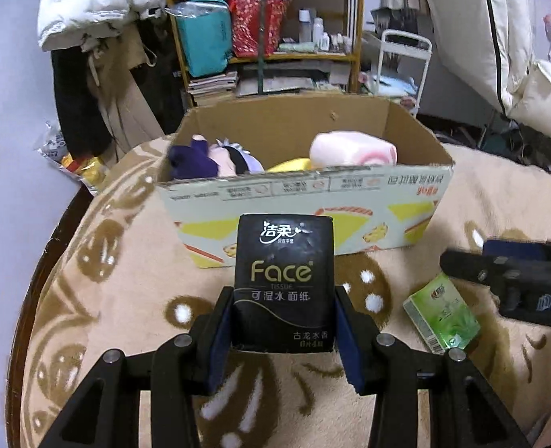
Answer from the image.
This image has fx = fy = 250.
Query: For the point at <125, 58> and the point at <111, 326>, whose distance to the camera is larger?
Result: The point at <125, 58>
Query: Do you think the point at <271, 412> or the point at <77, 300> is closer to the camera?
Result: The point at <271, 412>
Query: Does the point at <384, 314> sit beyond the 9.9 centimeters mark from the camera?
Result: Yes
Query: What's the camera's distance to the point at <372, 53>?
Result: About 76 centimeters
